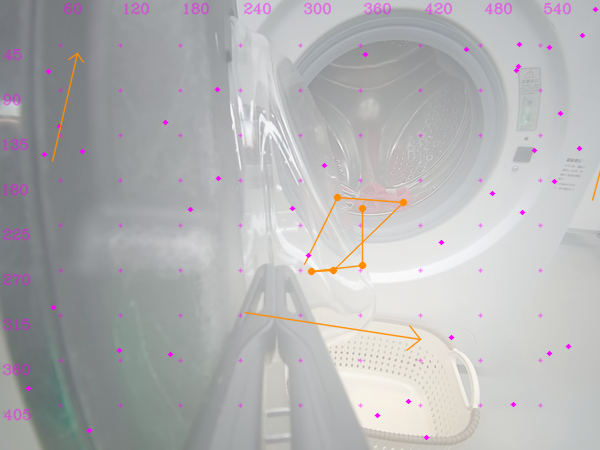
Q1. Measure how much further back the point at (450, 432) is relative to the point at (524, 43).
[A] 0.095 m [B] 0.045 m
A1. [A]

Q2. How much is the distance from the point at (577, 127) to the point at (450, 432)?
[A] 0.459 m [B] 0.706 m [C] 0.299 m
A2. [A]

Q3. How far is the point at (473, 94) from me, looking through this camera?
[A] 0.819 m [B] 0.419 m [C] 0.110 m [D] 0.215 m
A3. [B]

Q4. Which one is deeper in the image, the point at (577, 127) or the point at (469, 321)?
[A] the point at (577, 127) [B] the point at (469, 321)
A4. [B]

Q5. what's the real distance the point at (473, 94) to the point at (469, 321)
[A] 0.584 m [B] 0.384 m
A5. [B]

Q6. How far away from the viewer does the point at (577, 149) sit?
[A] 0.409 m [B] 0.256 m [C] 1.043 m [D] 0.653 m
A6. [A]

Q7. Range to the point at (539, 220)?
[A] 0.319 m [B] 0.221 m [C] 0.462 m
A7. [C]

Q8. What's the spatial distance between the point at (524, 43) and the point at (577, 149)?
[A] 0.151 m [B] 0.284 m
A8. [A]

